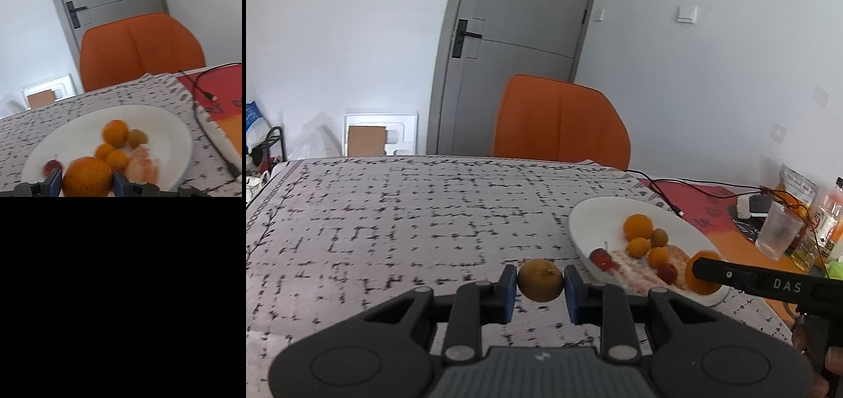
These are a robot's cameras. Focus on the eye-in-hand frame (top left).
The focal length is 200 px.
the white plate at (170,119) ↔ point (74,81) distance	1.565 m.
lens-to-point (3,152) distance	0.334 m.
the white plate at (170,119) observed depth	0.258 m.
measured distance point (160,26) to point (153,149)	0.641 m.
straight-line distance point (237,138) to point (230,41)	0.879 m.
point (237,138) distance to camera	0.252 m.
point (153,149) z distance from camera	0.249 m.
